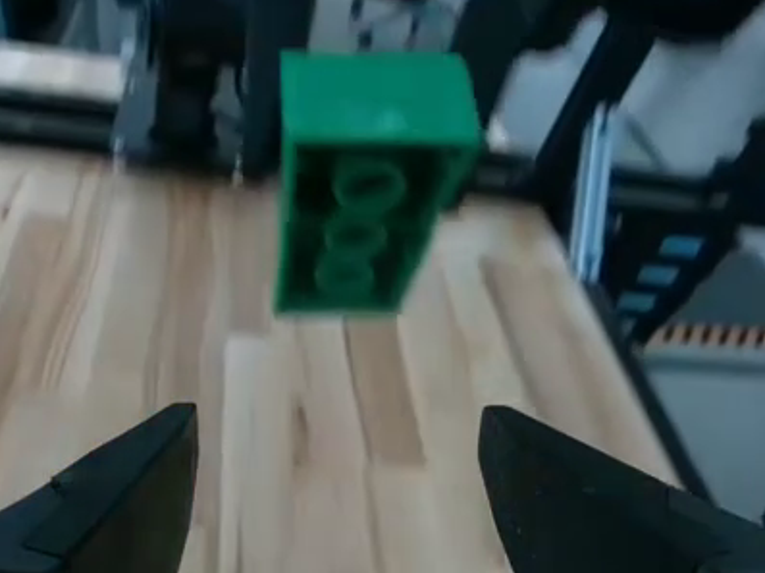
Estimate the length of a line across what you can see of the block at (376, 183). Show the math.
Physical size ≈ 3.3 cm
Edges: (282, 181), (459, 185)
Size in the image = √((459 - 282)² + (185 - 181)²) = 177 px
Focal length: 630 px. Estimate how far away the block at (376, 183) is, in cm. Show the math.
Distance from the camera = focal length · physical size / size in the image = 630 · 3.3 / 177 = 11.7 cm
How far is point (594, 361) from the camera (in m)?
0.49
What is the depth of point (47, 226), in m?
0.49
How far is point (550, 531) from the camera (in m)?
0.08
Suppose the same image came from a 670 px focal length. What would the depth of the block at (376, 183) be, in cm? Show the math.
Distance from the camera = focal length · physical size / size in the image = 670 · 3.3 / 177 = 12.5 cm
